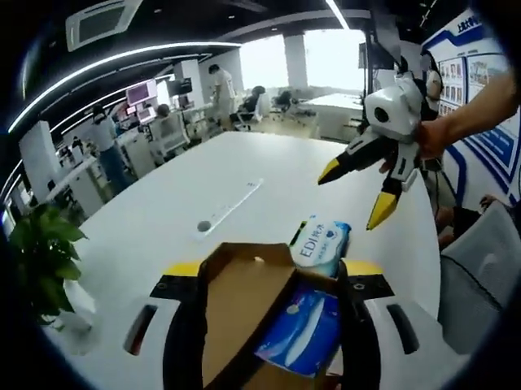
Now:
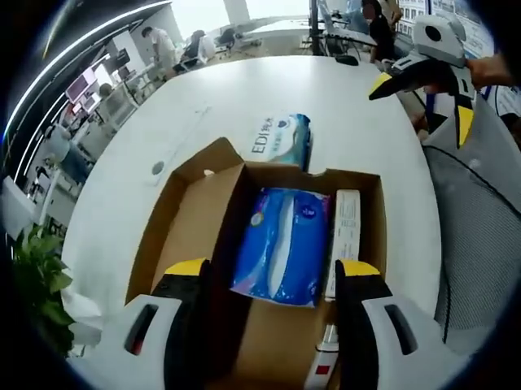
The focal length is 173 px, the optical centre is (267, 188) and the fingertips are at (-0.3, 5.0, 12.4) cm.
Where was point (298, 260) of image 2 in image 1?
[315, 345]
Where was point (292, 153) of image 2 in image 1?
[333, 262]
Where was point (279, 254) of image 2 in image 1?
[302, 338]
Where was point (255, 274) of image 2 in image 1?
[279, 347]
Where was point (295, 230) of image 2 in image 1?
[319, 323]
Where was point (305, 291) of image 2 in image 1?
[313, 366]
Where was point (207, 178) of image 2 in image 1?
[257, 264]
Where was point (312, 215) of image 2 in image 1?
[334, 316]
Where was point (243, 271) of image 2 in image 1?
[270, 344]
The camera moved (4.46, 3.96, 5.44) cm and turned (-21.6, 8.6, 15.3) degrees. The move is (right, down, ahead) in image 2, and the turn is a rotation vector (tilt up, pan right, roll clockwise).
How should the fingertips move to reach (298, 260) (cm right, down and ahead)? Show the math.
Match in image 1: (315, 345)
Lens distortion: too large to triangulate
Depth ≈ 15.7 cm
Right of the camera ≈ 3.0 cm
Down from the camera ≈ 7.0 cm
From the fingertips = (right, down, depth) - fingertips = (3.0, 7.0, 15.7) - (-0.3, 5.0, 12.4) = (3.3, 2.0, 3.3) cm
Is that point where the fingertips would close? no
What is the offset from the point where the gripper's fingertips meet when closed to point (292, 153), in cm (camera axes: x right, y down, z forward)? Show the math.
Match in image 1: (333, 262)
Lens distortion: too large to triangulate
Depth ≈ 22.6 cm
Right of the camera = (x - centre x) · depth / focal length = (292 - 267) · 22.6 / 173 = 3.3 cm
Down from the camera = (y - centre y) · depth / focal length = (153 - 188) · 22.6 / 173 = -4.6 cm
From the fingertips = (right, down, depth) - fingertips = (3.3, -4.6, 22.6) - (-0.3, 5.0, 12.4) = (3.6, -9.6, 10.2) cm
Is that point where the fingertips would close? no
